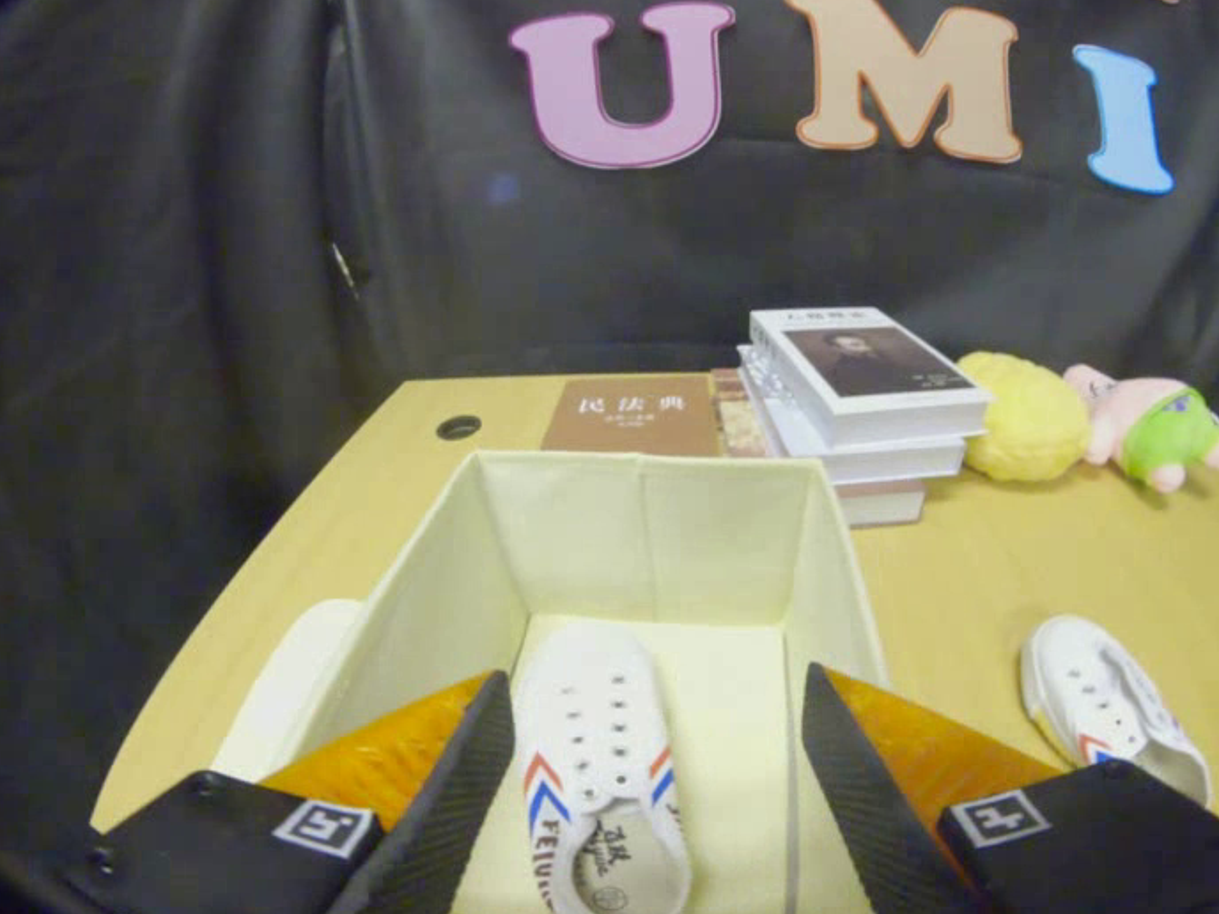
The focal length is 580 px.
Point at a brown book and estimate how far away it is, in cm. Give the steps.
Pixel: (624, 415)
Endpoints: (553, 415), (714, 415)
Apparent span = 714 - 553 = 161 px
Physical span ≈ 17.5 cm
Distance = focal length * physical span / apparent span = 580 * 17.5 / 161 = 63.0 cm
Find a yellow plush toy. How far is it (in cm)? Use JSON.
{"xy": [1026, 450], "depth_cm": 47.9}
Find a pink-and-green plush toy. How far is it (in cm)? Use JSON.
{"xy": [1159, 433], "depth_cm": 44.7}
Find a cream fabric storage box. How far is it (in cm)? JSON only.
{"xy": [688, 548], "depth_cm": 33.1}
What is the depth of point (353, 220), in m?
0.761
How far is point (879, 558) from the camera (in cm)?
45.5
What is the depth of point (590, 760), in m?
0.247
